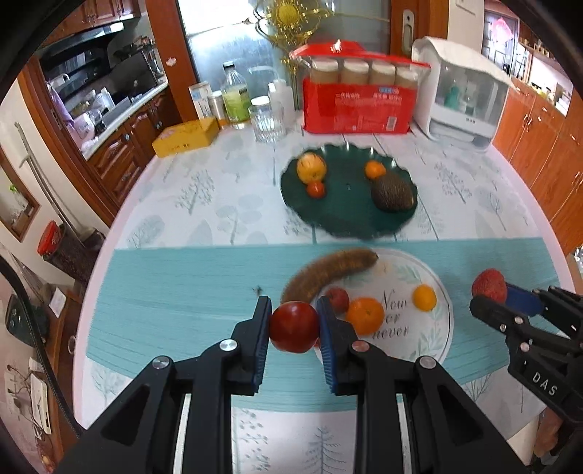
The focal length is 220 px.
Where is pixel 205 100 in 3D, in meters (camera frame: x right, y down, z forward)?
(-0.259, -0.447, 0.545)

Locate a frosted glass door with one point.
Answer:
(233, 40)

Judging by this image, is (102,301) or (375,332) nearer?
(375,332)

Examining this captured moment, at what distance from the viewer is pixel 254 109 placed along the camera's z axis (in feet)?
1.673

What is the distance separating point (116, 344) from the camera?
0.256m

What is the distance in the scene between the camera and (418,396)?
5.2 cm

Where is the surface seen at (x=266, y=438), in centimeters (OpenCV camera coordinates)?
(-2.7, 22.1, 18.7)

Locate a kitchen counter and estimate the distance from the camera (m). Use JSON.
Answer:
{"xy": [122, 118], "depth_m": 1.008}

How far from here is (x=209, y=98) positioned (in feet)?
1.652

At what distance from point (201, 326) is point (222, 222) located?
0.176 metres

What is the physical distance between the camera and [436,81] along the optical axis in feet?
1.102

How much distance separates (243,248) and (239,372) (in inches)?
10.82

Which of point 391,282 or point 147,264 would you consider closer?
point 391,282

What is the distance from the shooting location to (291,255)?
0.321 metres

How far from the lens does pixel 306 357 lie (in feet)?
0.791

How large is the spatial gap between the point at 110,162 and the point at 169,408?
1.546 metres

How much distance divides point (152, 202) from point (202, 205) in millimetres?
147

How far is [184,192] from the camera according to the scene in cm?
42.8

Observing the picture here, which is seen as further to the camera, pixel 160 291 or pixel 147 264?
pixel 147 264
